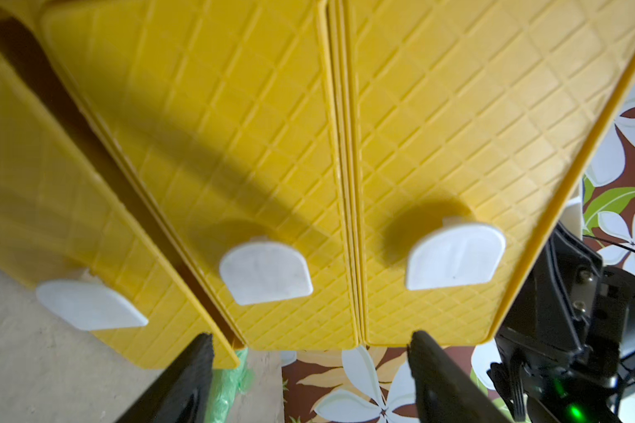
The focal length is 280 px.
Input: Work out how far the gripper fingertips are from the yellow drawer at column 497, row 43. Measure in mm.
Output: 98
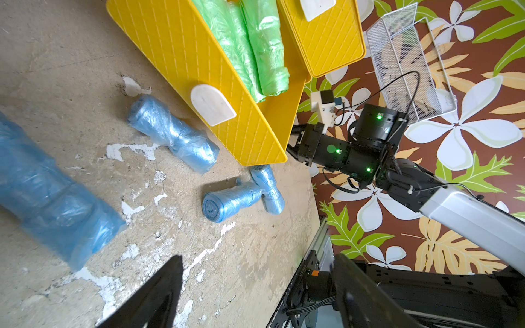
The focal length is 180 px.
Input: Work out how far the gripper fingertips are from the green roll at column 261, row 15. Measure in mm.
Output: 222
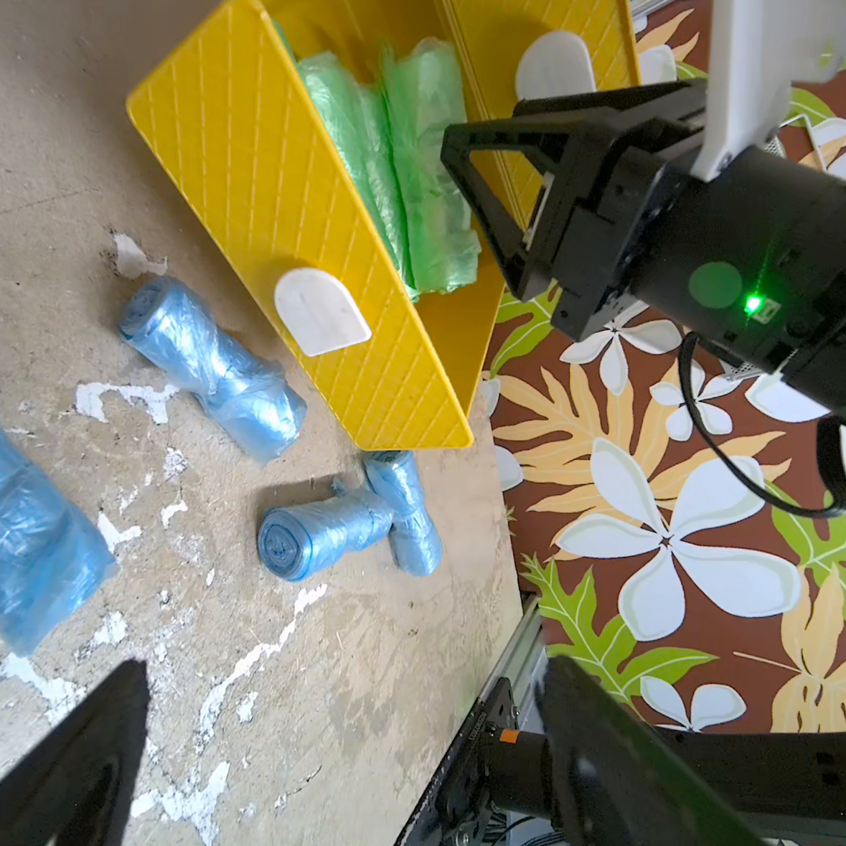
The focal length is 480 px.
Input: Work out how far the gripper fingertips are from the yellow drawer at column 225, row 117. Measure in mm.
Output: 163
